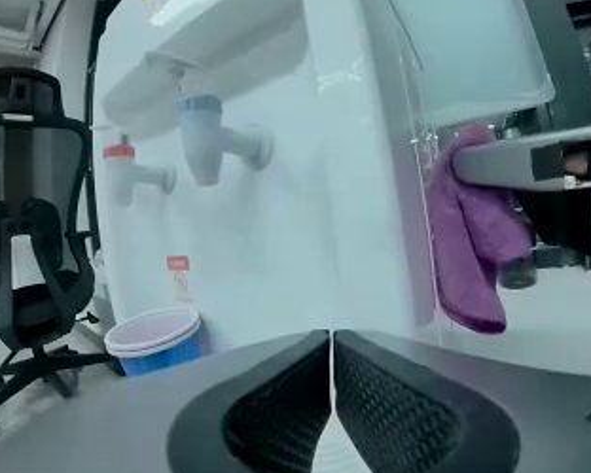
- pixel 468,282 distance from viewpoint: 6.5 inches.
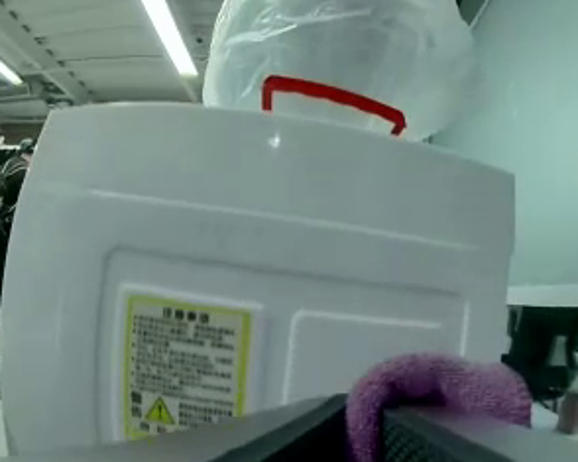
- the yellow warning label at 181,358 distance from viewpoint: 5.2 inches.
